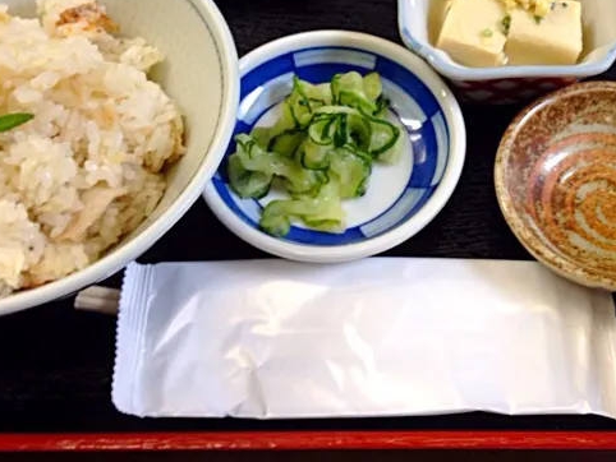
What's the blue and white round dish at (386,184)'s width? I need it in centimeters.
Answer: Roughly 9.3 cm
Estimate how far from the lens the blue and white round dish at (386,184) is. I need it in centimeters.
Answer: Roughly 49.5 cm
